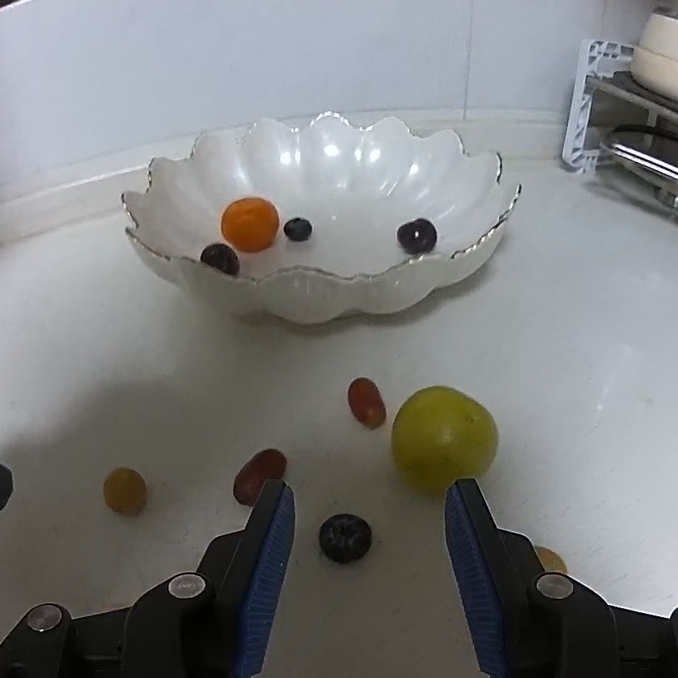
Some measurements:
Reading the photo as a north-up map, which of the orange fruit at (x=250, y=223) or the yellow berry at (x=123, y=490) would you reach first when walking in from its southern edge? the yellow berry
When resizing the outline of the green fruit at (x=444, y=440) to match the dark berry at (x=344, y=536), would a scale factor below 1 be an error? no
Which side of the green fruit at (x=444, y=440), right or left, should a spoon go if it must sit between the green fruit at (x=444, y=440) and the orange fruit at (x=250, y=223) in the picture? left
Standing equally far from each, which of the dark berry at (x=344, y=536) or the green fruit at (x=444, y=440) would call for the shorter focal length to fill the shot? the green fruit
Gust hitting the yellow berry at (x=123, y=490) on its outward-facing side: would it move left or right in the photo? right
